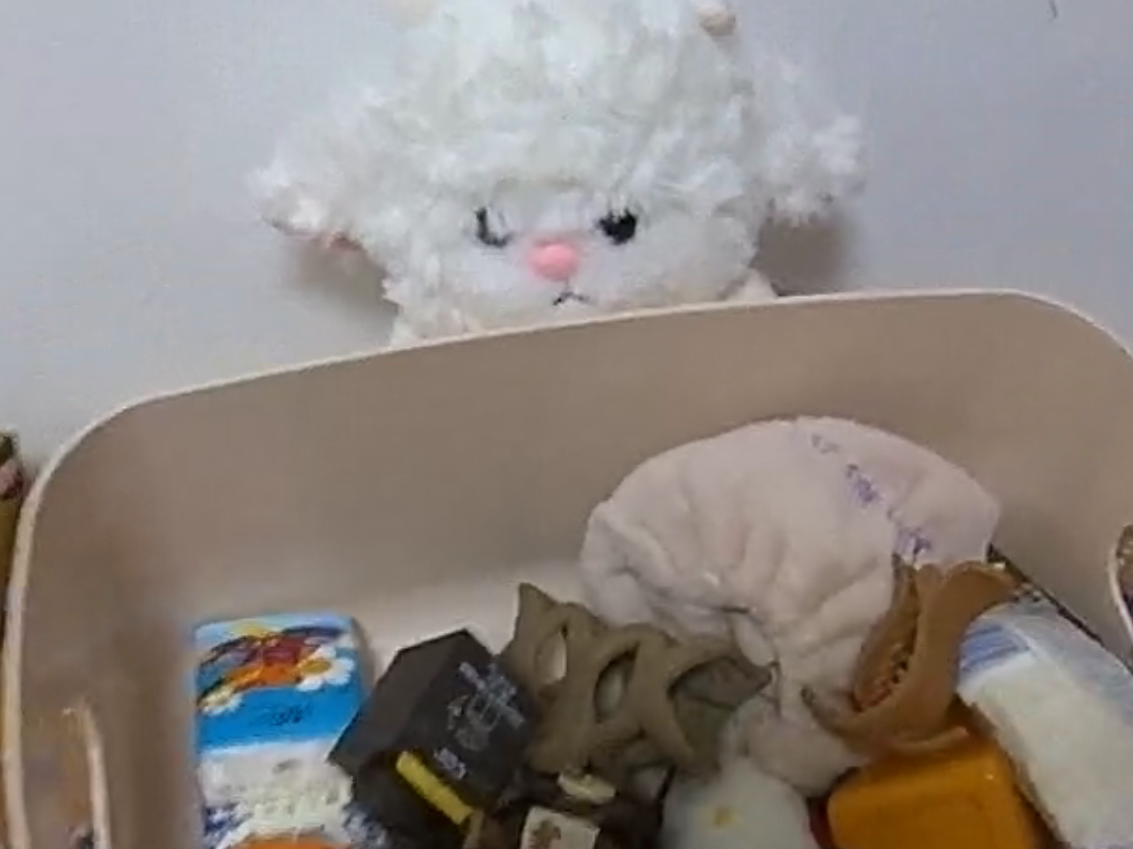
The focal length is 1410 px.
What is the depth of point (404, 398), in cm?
35.6
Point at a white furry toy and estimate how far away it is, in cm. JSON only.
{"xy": [559, 152], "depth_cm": 34.7}
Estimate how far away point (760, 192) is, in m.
0.378
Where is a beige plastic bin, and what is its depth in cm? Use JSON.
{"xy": [392, 490], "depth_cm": 38.1}
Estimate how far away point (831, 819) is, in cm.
34.8
